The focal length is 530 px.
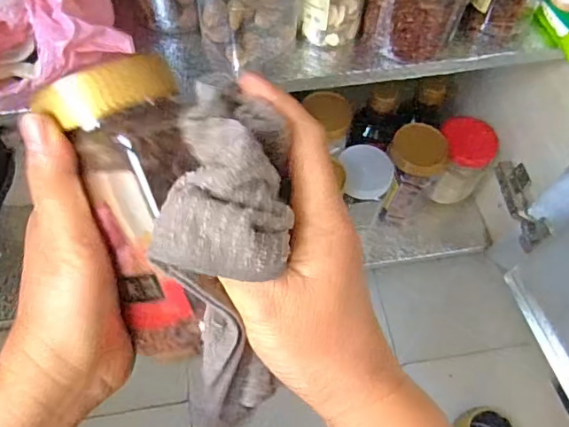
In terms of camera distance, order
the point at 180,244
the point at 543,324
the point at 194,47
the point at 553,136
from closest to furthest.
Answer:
the point at 180,244 → the point at 194,47 → the point at 553,136 → the point at 543,324

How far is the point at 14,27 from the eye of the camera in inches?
15.53

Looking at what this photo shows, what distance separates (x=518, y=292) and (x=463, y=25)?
368 millimetres

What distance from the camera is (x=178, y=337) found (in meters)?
0.238

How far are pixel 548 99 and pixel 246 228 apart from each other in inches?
19.47

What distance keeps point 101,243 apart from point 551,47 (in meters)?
0.442

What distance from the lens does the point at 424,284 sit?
828mm

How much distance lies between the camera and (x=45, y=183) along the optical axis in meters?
0.220

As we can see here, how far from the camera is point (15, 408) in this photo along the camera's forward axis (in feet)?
0.731

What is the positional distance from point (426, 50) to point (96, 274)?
353mm

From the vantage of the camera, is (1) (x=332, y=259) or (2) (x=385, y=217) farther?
(2) (x=385, y=217)

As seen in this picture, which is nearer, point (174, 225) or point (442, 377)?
point (174, 225)

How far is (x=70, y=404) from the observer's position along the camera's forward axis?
0.780 feet

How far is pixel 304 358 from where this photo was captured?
8.51 inches

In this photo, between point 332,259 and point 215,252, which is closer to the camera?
point 215,252

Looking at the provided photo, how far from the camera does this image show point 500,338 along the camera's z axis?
2.534 feet

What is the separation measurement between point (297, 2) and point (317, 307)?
0.313 meters

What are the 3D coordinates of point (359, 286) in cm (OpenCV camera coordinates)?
(3.2, 3.1, 22.9)

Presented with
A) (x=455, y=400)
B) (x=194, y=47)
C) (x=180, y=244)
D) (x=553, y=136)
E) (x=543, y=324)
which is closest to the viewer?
(x=180, y=244)

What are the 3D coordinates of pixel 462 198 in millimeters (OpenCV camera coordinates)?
(242, -21, 726)

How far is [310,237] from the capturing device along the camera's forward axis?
222mm

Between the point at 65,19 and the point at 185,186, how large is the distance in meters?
0.259

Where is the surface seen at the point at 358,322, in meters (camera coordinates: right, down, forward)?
(0.031, 0.045, 0.222)
